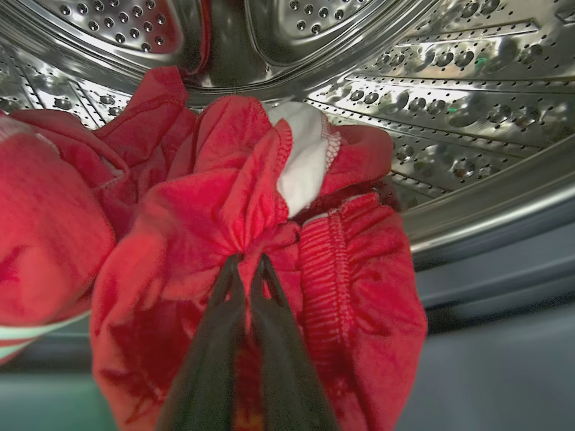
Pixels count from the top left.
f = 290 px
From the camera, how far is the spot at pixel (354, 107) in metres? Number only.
0.282
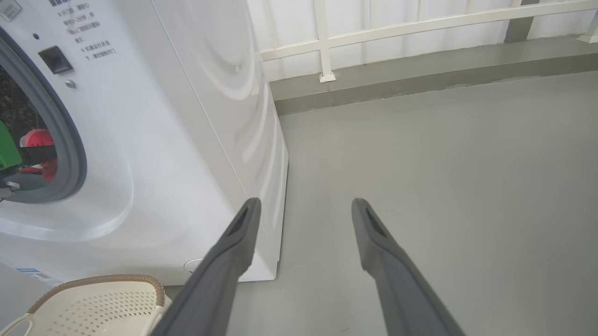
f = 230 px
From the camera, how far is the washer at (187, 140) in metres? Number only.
0.226
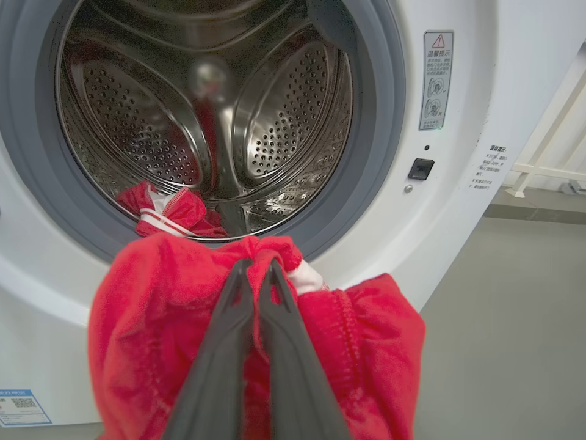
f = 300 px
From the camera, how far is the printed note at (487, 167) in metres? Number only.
0.302
